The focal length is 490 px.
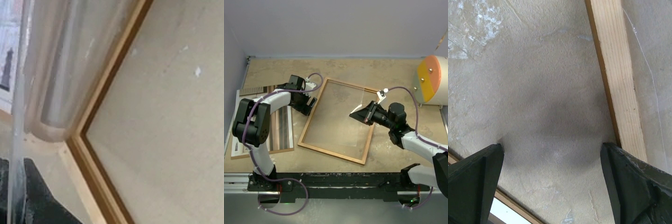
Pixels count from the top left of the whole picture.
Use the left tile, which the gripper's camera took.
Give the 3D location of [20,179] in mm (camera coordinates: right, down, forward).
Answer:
(-23, 17, 121)

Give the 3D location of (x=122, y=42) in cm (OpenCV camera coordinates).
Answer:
(0.6, -5.5, 39.4)

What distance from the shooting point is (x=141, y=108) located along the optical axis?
36.9cm

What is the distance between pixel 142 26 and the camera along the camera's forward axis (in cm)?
38.0

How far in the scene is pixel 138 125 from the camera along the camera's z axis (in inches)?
14.59

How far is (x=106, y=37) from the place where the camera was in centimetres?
40.2

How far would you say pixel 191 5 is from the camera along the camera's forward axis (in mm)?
337

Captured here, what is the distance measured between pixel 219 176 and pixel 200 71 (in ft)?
0.220

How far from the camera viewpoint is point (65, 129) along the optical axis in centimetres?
43.8

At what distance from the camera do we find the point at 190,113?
12.89 inches

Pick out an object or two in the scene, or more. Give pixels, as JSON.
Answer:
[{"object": "pane", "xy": [33, 9]}]

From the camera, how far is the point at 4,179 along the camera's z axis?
0.118 m
